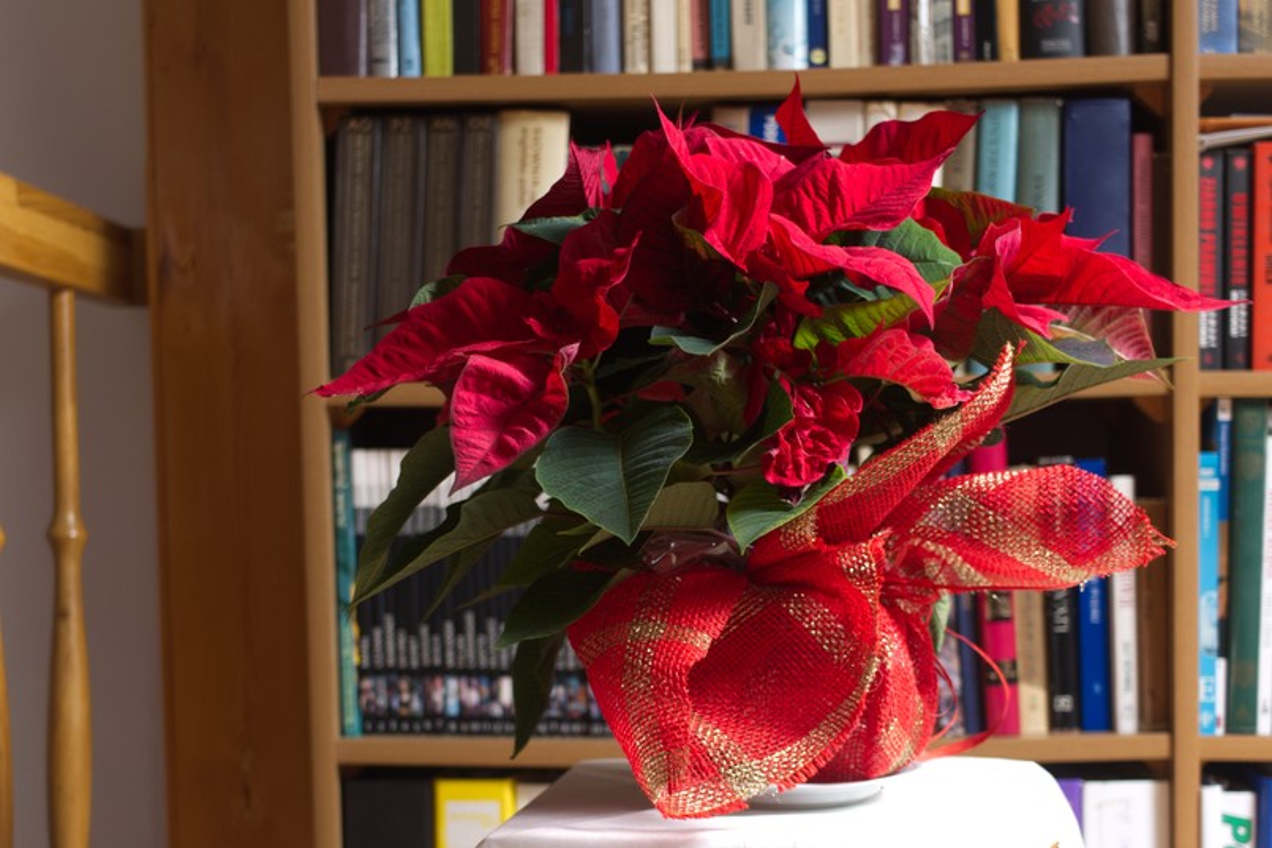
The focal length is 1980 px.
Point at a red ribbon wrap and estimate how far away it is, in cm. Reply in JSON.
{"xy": [839, 616], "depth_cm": 105.1}
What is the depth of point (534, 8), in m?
1.654
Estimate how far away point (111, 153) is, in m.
1.853
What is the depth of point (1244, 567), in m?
1.630
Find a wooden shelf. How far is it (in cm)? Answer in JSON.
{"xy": [741, 86], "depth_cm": 162.3}
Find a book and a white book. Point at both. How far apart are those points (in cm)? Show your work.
Book: at (1209, 592), depth ≈ 163.5 cm
White book: at (1125, 635), depth ≈ 163.9 cm
Gap across the image ≈ 7.7 cm
Depth gap = 163.9 - 163.5 = 0.4 cm
Total distance = sqrt(gap across the image^2 + depth gap^2) = sqrt(7.7^2 + 0.4^2) = 7.7 cm
